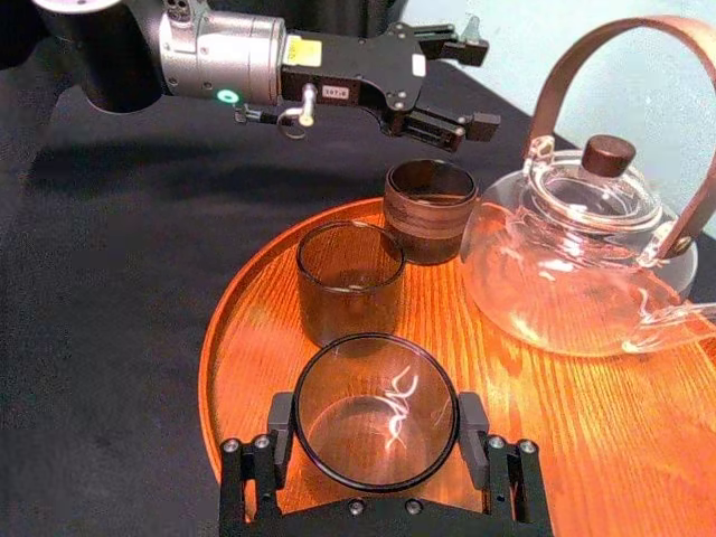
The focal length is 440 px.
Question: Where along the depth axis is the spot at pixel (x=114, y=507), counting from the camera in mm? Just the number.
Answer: 213

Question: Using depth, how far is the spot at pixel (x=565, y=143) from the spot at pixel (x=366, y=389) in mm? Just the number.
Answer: 461

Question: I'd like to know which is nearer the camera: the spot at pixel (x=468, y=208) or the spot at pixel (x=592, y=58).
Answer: spot at pixel (x=468, y=208)

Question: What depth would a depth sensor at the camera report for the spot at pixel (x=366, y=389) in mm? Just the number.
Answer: 213

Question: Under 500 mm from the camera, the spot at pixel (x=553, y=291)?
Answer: yes

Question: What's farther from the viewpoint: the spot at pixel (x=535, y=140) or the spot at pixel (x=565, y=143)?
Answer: spot at pixel (x=565, y=143)

